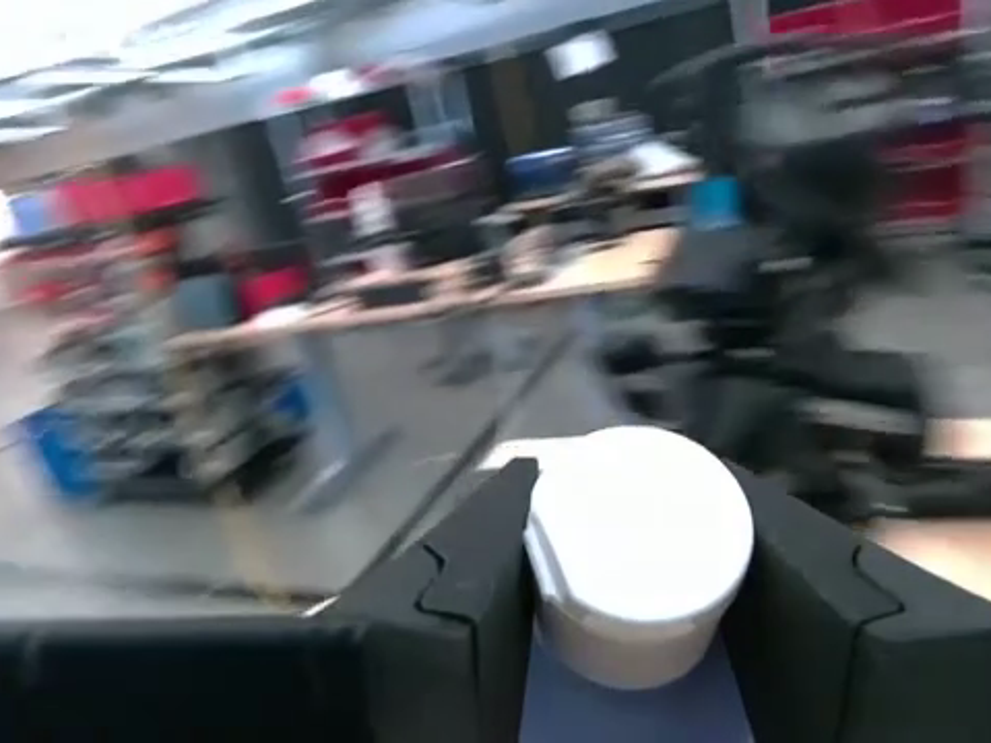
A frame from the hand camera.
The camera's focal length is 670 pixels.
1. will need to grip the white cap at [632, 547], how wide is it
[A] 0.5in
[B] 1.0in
B
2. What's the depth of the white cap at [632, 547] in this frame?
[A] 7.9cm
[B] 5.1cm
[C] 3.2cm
A
